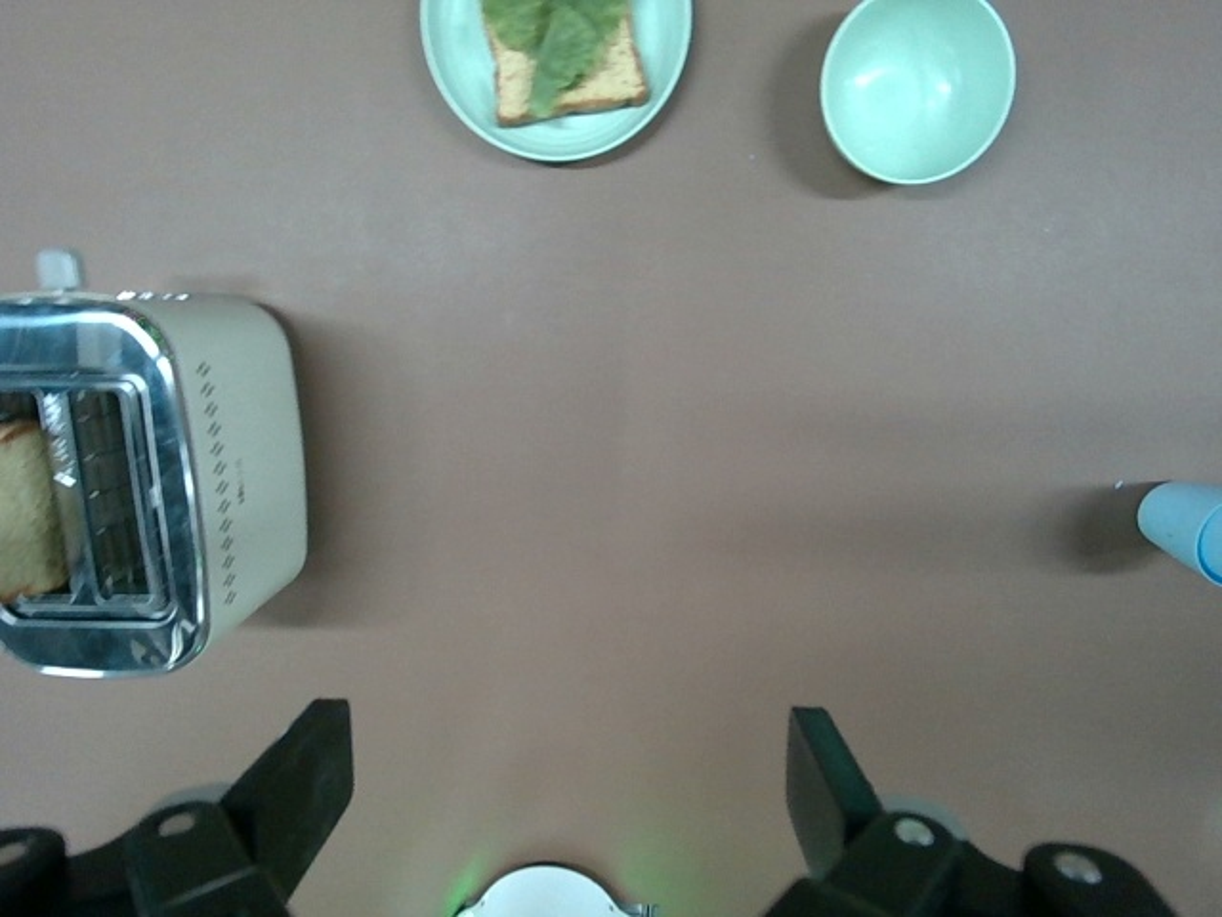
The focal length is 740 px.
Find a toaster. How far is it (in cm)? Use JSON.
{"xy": [159, 396], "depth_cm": 45.2}
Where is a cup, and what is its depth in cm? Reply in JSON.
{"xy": [1177, 514], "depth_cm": 58.5}
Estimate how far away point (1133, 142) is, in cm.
57.1
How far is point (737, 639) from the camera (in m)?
0.666
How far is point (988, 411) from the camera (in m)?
0.618
